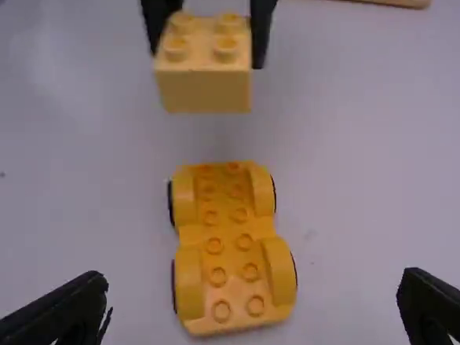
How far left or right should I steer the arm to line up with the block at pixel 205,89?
1.7 centimetres left

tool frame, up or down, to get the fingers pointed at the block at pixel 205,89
up

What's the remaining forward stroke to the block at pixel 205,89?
3.6 centimetres

